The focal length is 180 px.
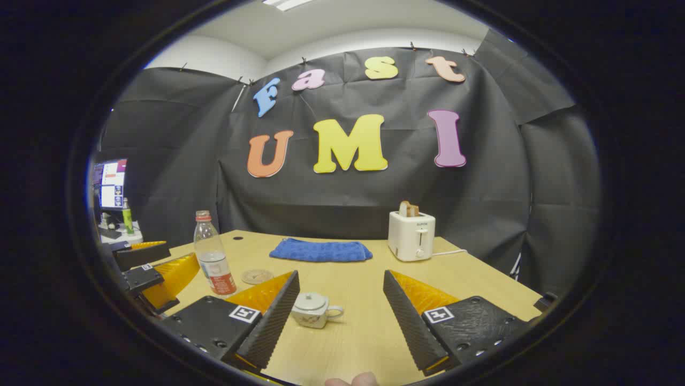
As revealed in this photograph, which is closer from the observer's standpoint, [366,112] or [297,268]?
[297,268]

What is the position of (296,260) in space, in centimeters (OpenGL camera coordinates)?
(-14.7, -19.4, -56.6)

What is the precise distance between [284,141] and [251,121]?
45.7cm

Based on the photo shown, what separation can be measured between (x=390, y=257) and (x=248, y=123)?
4.484ft

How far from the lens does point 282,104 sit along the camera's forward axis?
3.130 feet

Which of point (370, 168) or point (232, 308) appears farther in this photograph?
point (370, 168)

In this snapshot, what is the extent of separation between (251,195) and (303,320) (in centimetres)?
96.9

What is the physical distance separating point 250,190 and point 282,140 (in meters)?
0.397

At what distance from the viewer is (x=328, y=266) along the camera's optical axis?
1.738 feet

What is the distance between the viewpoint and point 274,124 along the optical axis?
3.194 feet

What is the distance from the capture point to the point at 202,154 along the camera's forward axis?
0.961 meters

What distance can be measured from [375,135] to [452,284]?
0.746 m

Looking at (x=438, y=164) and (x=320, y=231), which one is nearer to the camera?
(x=438, y=164)

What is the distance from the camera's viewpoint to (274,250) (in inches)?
23.69

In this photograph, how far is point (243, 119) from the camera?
41.92 inches

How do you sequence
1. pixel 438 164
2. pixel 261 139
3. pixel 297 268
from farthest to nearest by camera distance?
pixel 261 139 → pixel 438 164 → pixel 297 268

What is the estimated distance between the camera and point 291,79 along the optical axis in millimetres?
927

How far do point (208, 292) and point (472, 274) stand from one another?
70.0 centimetres

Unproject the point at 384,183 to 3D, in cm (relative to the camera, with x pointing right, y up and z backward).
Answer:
(20.0, 13.5, -75.6)

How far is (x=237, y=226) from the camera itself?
1.074 m

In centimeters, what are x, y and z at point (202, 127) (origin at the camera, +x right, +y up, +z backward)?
(-106.9, 72.9, -90.5)

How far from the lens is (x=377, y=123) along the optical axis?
740mm

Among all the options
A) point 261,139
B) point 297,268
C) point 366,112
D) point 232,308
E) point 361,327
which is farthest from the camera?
point 261,139
